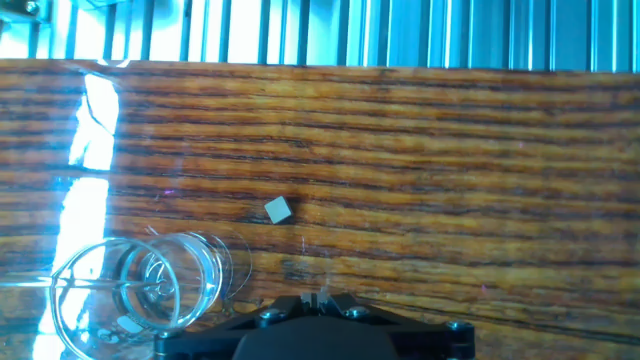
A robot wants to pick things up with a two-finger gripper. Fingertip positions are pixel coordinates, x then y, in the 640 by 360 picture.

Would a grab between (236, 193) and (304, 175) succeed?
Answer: No

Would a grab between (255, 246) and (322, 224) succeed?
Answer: No

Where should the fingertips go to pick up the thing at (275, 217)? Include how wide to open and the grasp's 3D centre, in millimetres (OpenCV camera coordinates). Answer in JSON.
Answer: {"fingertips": [[261, 221], [298, 198]], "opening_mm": 42, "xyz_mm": [-41, 33, 434]}

